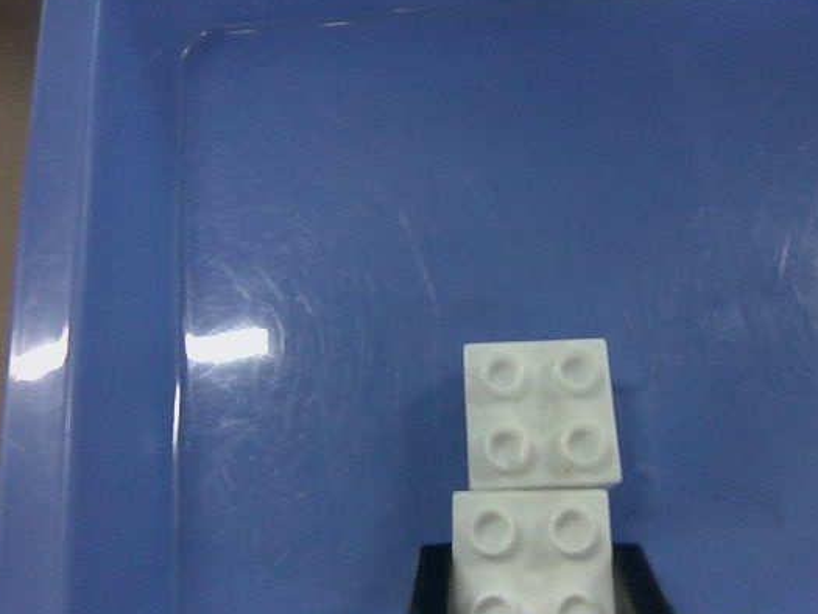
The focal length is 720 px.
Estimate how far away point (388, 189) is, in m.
0.20
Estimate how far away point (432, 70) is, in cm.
21.2
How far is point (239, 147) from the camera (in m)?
0.20
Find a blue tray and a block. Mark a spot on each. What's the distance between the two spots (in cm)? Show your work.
Blue tray: at (315, 173), depth ≈ 20.0 cm
Block: at (541, 415), depth ≈ 15.5 cm
Offset in the image plane ≈ 8.5 cm
Depth offset = 20.0 − 15.5 = 4.5 cm
Total distance = √(offset in the image plane² + depth offset²) = √(8.5² + 4.5²) = 9.6 cm
